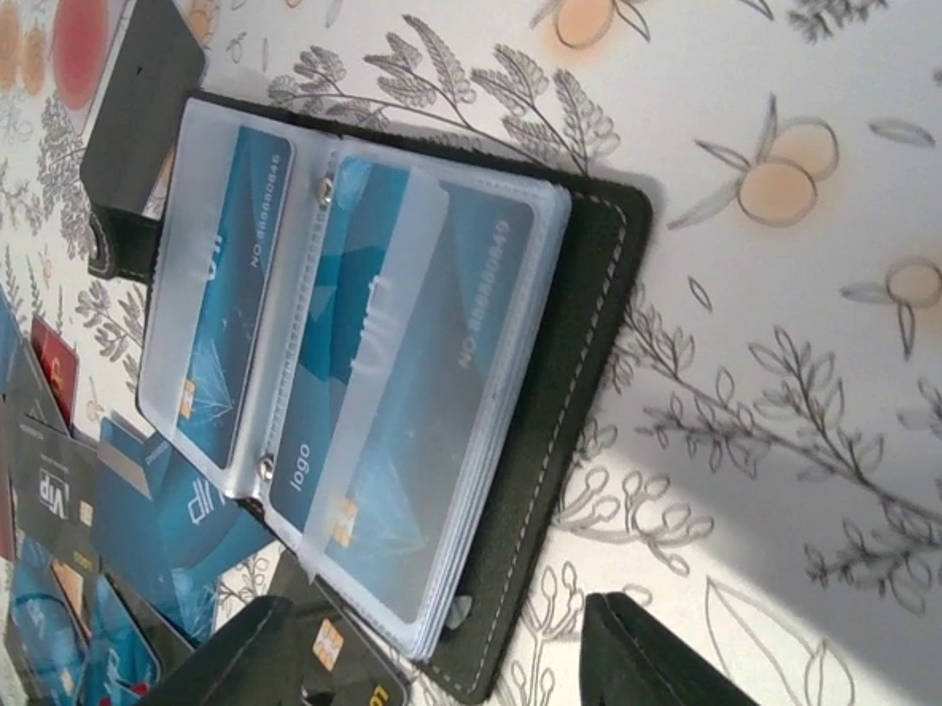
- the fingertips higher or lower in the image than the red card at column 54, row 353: lower
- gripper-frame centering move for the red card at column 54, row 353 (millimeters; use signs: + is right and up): (-171, -41)
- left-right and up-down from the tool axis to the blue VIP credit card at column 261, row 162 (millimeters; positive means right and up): (-46, 50)
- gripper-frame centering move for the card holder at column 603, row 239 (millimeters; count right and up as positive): (25, 45)
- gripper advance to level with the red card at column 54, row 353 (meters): 0.194
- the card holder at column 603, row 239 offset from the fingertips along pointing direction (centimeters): 4.2
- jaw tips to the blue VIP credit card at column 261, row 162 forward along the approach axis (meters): 0.098
